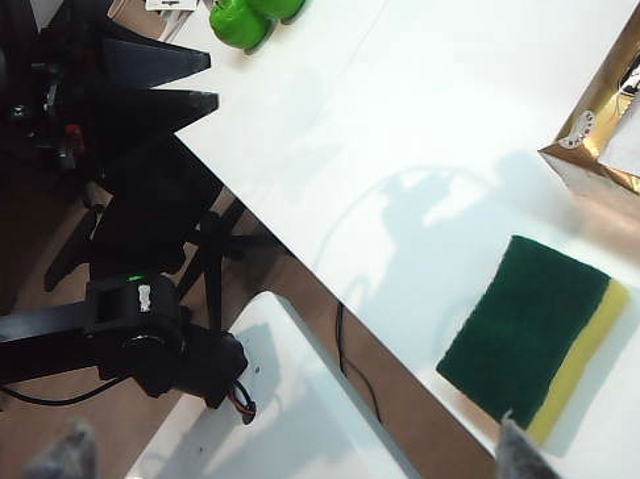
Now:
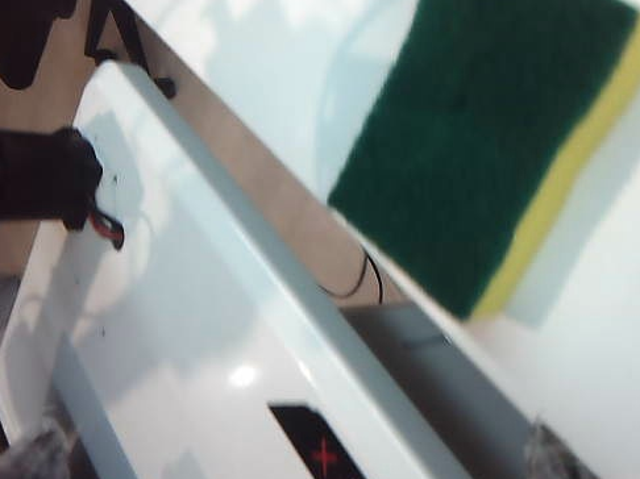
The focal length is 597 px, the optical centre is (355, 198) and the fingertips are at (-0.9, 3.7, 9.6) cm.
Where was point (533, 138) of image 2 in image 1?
[560, 335]
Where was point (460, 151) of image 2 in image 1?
[519, 341]
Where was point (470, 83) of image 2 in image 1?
[526, 306]
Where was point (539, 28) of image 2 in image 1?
[562, 281]
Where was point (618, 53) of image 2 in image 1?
[600, 293]
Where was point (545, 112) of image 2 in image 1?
[566, 322]
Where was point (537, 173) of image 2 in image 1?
[562, 353]
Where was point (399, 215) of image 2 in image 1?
[482, 375]
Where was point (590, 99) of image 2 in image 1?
[588, 317]
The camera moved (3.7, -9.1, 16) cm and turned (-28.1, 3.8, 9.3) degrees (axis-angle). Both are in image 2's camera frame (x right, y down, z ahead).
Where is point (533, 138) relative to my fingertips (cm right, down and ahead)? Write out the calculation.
In image 1: (560, 335)
Lens distortion: small
Corrected for the turn = (560, 335) rotated by (28.1, -3.8, -9.3) degrees = (515, 5)
Disparity in y = 5 − 138 = -133 px
Pixels from centre = 5 − 198 = -193 px
Depth = (focal length × move down − pixels from centre × move ahead) ÷ disparity = (597 × (-9.1) − (-193) × 16) ÷ (-133) = (-5432.7 − (-3088)) ÷ (-133) = -2344.7 ÷ (-133) = 17.6 cm
Right of the camera = (x − centre x) × depth ÷ focal length = (533 − 355) × 17.6 ÷ 597 = 5.2 cm
Down from the camera = (y − centre y) × depth ÷ focal length = (138 − 198) × 17.6 ÷ 597 = -1.8 cm
From the fingertips = (right, down, depth) − fingertips = (5.2, -1.8, 17.6) − (-0.9, 3.7, 9.6) = (6.1, -5.5, 8.0) cm
Would closing now pinch that exact spot? no
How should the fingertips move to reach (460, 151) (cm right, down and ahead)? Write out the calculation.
In image 1: (519, 341)
Lens distortion: small
Corrected for the turn = (519, 341) rotated by (28.1, -3.8, -9.3) degrees = (475, 18)
Disparity in y = 18 − 151 = -133 px
Pixels from centre = 18 − 198 = -180 px
Depth = (focal length × move down − pixels from centre × move ahead) ÷ disparity = (597 × (-9.1) − (-180) × 16) ÷ (-133) = (-5432.7 − (-2880)) ÷ (-133) = -2552.7 ÷ (-133) = 19.2 cm
Right of the camera = (x − centre x) × depth ÷ focal length = (460 − 355) × 19.2 ÷ 597 = 3.4 cm
Down from the camera = (y − centre y) × depth ÷ focal length = (151 − 198) × 19.2 ÷ 597 = -1.5 cm
From the fingertips = (right, down, depth) − fingertips = (3.4, -1.5, 19.2) − (-0.9, 3.7, 9.6) = (4.3, -5.2, 9.6) cm
Would closing now pinch that exact spot? no
